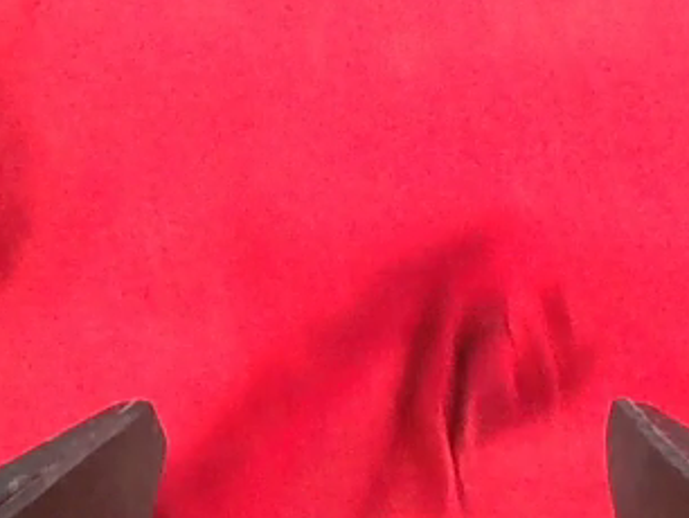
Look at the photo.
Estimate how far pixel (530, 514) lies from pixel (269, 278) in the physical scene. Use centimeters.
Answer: ~10 centimeters
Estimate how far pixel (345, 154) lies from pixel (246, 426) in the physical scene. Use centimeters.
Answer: ~8 centimeters
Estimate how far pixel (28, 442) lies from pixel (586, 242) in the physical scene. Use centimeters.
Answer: ~17 centimeters
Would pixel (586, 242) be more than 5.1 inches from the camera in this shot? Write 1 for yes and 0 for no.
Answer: 1
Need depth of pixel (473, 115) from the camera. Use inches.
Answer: ~9 inches
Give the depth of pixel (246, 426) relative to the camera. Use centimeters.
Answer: ~25 centimeters
